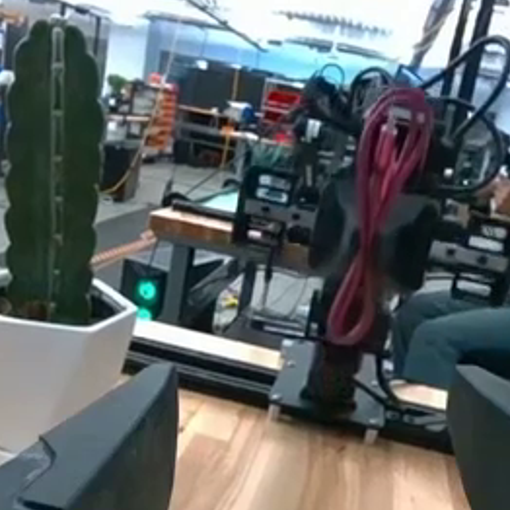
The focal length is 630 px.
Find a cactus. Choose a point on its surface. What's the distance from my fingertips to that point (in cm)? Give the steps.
Where the fingertips would meet: pixel (331, 397), depth ≈ 11.0 cm
Cactus: pixel (55, 94), depth ≈ 45.9 cm
Forward = object depth - fingertip depth = 45.9 - 11.0 = 34.9 cm
Right of the fingertips ≈ -16.9 cm
Down from the fingertips ≈ -16.0 cm
Total distance = √(forward² + right² + down²) = √(34.9² + (-16.9)² + (-16.0)²) = 41.9 cm
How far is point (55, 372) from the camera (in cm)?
48.3
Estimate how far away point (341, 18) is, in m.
4.777
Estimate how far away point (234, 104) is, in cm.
481.0
